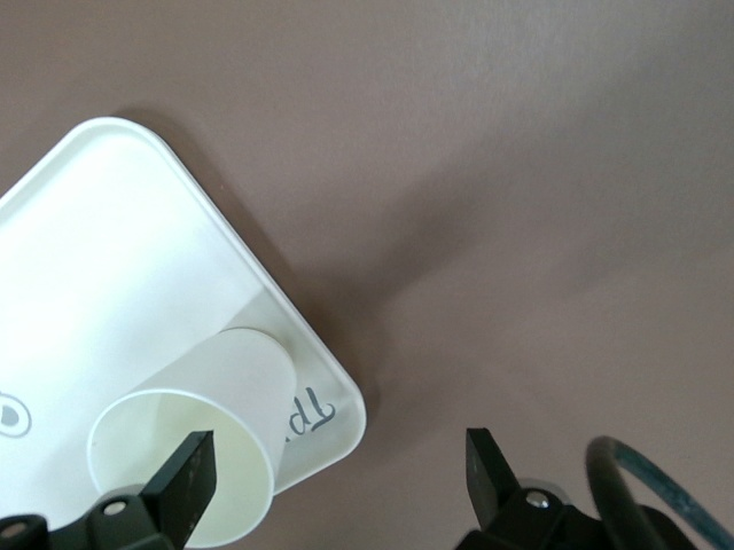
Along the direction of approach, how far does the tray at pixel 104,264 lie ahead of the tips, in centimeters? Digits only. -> 8.7
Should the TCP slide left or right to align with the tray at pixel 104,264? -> left
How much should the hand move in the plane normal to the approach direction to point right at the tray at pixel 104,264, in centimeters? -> left by 13.4, up by 5.7
